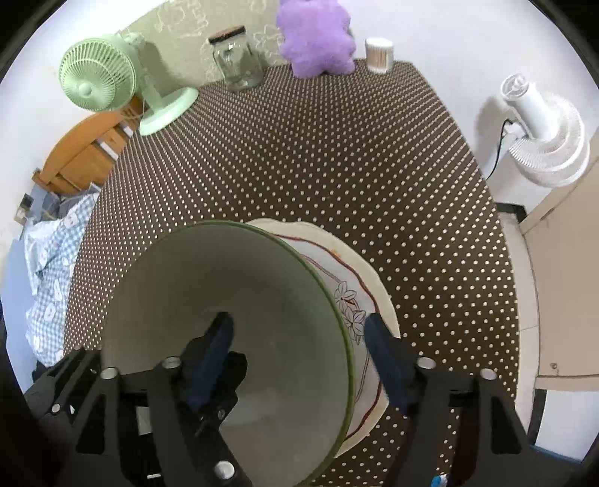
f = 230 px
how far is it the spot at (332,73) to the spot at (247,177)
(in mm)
About 292 millimetres, straight-line.
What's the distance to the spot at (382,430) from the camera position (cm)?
Roughly 14.9 centimetres from the viewpoint.
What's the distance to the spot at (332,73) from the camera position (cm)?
I'd say 33.6 centimetres.
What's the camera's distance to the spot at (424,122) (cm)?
26.1 centimetres.
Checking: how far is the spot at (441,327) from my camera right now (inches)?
Its depth is about 6.8 inches.
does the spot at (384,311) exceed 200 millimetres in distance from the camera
No.
